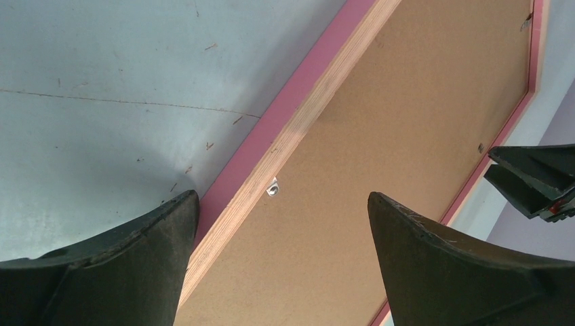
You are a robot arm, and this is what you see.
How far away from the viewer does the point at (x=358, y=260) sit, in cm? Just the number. 27.6
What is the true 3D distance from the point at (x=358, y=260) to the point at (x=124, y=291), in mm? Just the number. 233
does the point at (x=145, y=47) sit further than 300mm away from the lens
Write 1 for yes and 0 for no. 0
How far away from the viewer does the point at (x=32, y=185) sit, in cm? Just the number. 10.6
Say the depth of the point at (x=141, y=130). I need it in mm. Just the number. 123
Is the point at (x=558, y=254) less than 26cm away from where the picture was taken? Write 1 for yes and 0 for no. 0
